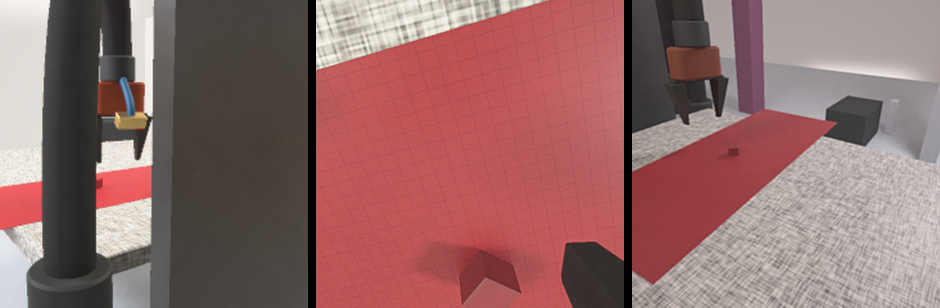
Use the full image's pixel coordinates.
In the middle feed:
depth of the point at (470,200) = 17.2 cm
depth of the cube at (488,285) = 16.8 cm
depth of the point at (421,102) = 14.8 cm
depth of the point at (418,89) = 14.5 cm
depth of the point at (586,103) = 15.6 cm
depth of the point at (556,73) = 14.9 cm
